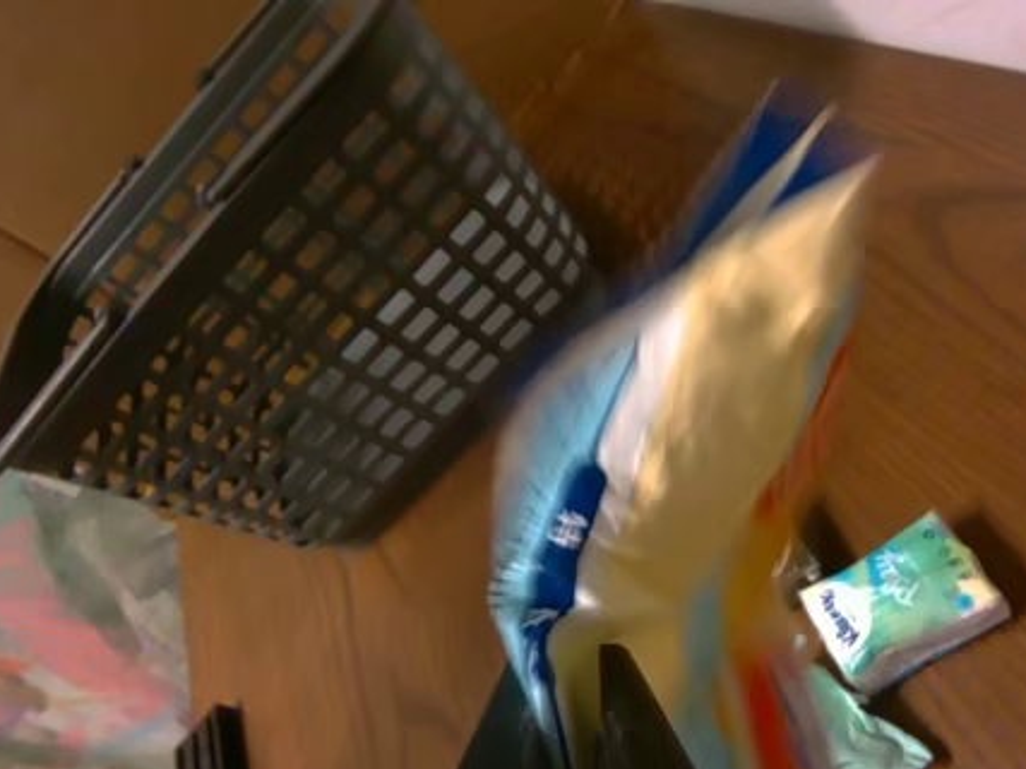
**A hand reaching in from which edge of the photo is more likely to knock the basket at pixel (313, 279), right or left?**
Left.

**If you covered the half of the photo that does show the package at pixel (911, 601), which half would stay visible, left or right?**
Left.

